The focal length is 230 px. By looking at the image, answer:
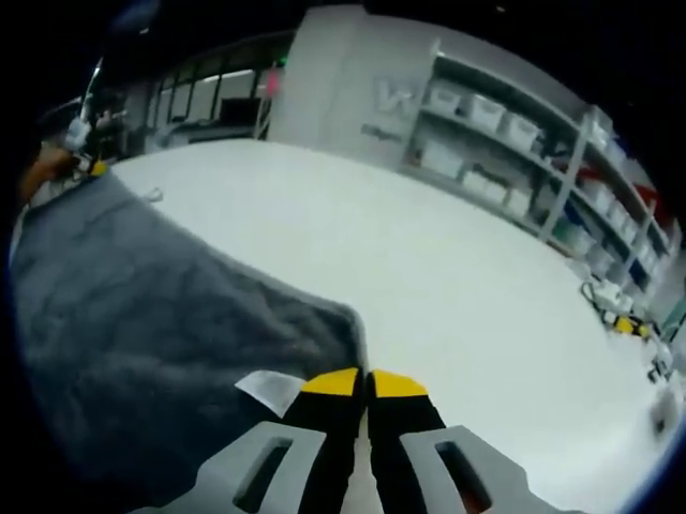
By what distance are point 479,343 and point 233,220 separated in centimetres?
28.0

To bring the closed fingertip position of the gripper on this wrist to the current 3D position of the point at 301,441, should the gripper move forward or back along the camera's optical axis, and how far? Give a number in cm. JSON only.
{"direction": "back", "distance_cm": 7.2}

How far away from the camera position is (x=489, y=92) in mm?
1480

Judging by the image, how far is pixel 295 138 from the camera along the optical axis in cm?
229.9

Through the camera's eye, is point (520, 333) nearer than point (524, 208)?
Yes

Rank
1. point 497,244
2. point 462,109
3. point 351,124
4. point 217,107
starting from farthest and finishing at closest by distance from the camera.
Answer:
point 217,107
point 351,124
point 462,109
point 497,244

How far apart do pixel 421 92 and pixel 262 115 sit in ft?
5.928

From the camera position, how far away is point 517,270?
0.332 m

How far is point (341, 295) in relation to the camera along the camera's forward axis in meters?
0.176

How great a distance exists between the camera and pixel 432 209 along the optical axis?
480 mm

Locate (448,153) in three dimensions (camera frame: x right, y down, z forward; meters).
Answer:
(0.816, -1.020, 1.750)

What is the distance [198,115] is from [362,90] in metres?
3.493

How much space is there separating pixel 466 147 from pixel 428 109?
785 millimetres

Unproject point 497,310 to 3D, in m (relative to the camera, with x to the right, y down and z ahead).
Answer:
(0.155, 0.047, 0.215)

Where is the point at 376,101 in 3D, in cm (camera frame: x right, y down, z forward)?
(20.6, -178.9, 197.4)

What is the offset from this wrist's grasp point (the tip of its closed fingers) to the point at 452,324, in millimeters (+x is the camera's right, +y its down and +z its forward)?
(70, -6, 50)

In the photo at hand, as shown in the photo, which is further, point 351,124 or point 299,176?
point 351,124

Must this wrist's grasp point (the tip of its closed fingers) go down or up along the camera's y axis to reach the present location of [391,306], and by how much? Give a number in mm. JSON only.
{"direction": "up", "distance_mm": 24}

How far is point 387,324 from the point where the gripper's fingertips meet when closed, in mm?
38

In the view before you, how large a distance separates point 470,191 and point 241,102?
132.50 inches

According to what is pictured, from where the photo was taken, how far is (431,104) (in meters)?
1.509

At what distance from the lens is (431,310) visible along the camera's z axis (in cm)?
18.8

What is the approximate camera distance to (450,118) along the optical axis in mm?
1382

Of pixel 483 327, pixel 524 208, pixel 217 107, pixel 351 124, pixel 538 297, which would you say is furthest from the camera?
pixel 217 107

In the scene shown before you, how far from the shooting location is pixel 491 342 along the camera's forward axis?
0.170 m

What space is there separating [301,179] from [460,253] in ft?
1.054

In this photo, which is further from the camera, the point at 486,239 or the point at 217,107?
the point at 217,107
